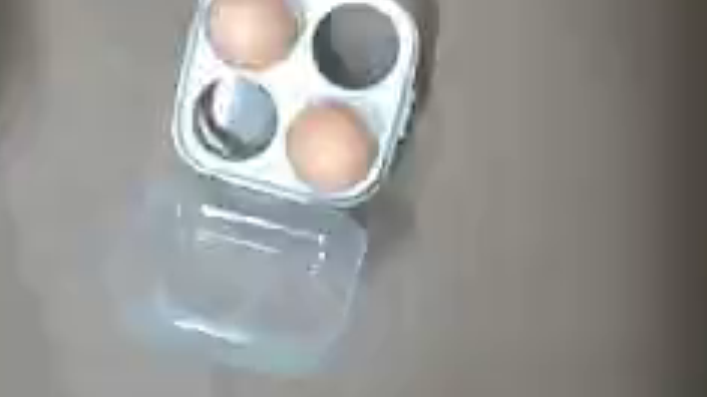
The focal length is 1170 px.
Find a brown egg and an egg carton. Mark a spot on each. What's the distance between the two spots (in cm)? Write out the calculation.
Brown egg: pixel (329, 139), depth ≈ 53.9 cm
Egg carton: pixel (350, 61), depth ≈ 56.2 cm
Difference in the image plane ≈ 4.1 cm
Depth difference = 56.2 - 53.9 = 2.3 cm
Total distance = √(difference in the image plane² + depth difference²) = √(4.1² + 2.3²) = 4.7 cm
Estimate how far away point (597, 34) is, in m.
0.556
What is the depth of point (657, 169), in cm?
56.8
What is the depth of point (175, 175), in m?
0.591
